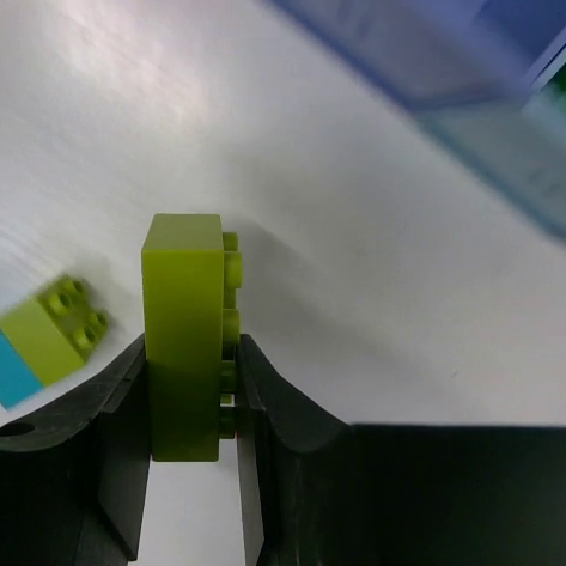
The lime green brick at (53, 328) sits 16 centimetres from the camera.
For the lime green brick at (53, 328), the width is 3 centimetres.
